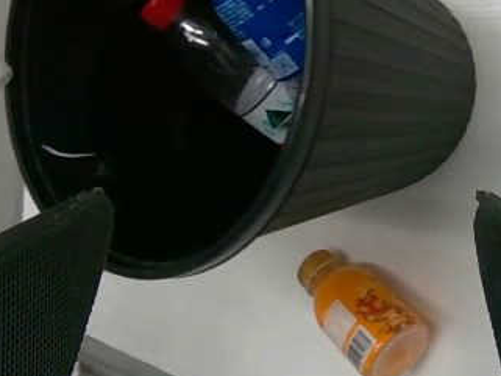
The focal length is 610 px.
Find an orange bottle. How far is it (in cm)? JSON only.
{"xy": [373, 328], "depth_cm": 46.4}
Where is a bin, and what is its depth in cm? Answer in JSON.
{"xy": [106, 113], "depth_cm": 43.0}
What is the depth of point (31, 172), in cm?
37.6
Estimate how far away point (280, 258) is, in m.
0.601
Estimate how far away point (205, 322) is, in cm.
66.0
